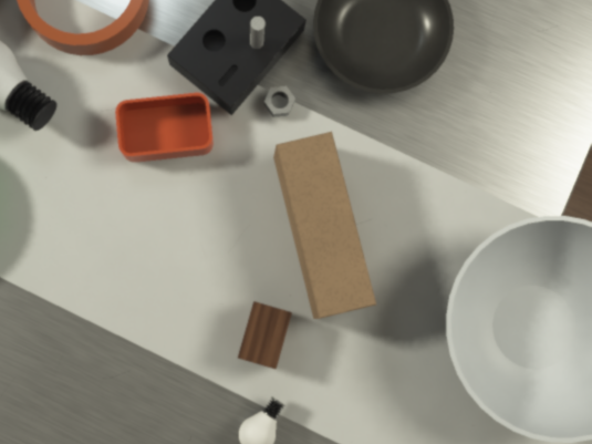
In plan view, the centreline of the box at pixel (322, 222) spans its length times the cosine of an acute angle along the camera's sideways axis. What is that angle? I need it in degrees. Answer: 76
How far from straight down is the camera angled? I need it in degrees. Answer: 8
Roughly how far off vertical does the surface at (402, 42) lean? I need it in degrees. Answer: 90
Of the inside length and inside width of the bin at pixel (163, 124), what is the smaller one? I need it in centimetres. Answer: 4
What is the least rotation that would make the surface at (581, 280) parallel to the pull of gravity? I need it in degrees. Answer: 51
